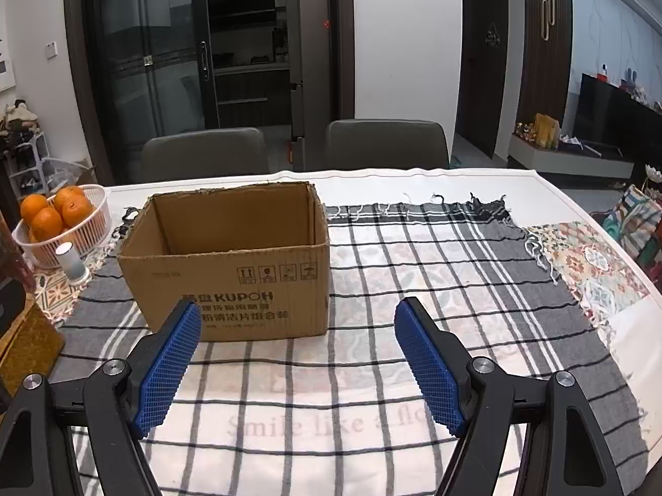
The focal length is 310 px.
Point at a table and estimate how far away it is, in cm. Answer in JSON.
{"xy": [469, 179], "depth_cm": 74.2}
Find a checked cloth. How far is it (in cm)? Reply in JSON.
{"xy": [419, 276], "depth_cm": 46.2}
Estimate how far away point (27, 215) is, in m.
0.52
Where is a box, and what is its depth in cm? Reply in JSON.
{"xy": [236, 261], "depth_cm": 30.2}
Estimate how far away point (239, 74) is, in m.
3.17
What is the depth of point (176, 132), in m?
1.66
